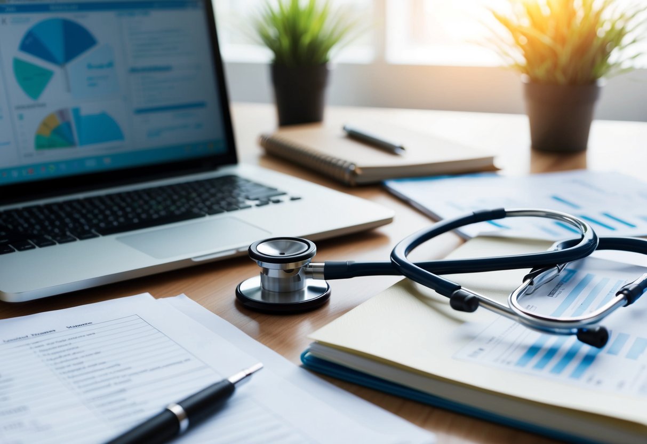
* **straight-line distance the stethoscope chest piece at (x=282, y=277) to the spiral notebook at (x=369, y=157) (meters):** 0.28
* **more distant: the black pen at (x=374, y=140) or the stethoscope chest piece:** black pen
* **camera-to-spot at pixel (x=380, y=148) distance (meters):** 0.86
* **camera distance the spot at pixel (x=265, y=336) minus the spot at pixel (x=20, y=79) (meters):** -0.18
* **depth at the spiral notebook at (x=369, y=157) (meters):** 0.82
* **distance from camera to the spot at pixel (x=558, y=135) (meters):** 0.90
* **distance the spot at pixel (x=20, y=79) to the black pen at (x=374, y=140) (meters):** 0.31
